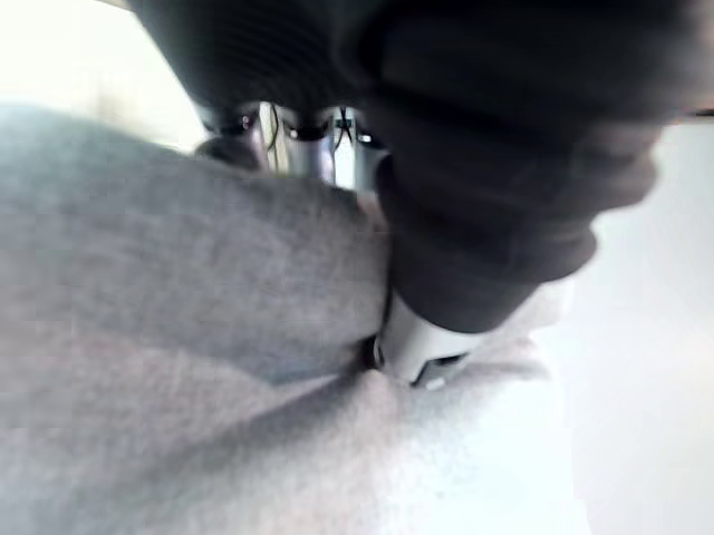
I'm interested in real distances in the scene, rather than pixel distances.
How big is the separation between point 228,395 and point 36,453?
0.036 m

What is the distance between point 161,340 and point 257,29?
67 mm

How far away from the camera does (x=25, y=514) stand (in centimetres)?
6.0

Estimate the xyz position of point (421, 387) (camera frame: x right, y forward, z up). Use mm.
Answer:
(18, 110, -36)

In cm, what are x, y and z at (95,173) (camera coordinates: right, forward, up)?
(-5.5, 6.9, 2.1)

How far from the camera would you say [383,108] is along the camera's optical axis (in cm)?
5.6

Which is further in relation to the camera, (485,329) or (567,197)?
(485,329)

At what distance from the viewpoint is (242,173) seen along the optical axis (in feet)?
0.263

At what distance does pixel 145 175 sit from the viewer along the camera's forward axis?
0.236 ft

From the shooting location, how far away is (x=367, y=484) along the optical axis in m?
0.093

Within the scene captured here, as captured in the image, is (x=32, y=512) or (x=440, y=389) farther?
(x=440, y=389)

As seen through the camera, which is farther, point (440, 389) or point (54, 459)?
point (440, 389)

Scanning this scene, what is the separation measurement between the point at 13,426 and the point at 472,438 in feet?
0.373

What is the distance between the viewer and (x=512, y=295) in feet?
0.233

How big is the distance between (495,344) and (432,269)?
0.192ft

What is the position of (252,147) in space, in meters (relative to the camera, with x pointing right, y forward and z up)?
(-0.039, 0.117, 0.045)

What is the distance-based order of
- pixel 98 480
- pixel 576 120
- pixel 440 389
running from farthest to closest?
pixel 440 389
pixel 98 480
pixel 576 120

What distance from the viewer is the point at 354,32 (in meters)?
0.048

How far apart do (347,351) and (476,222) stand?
52 mm

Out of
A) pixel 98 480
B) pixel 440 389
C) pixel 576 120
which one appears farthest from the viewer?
pixel 440 389

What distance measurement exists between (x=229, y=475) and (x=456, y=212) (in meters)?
0.078

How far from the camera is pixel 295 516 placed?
0.083 meters

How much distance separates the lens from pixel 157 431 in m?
0.076
